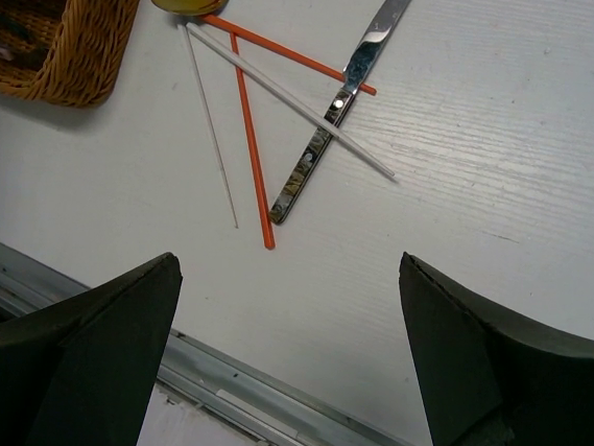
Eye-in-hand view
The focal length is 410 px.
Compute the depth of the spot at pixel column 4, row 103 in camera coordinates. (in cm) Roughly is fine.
45cm
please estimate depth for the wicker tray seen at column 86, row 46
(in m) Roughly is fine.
0.36m
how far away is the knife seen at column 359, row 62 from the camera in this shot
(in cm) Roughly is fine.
31cm
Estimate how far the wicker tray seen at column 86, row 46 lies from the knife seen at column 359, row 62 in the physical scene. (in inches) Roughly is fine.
9in
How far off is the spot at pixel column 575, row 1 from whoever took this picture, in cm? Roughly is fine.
26cm
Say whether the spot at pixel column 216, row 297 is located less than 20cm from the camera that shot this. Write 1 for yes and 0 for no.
0
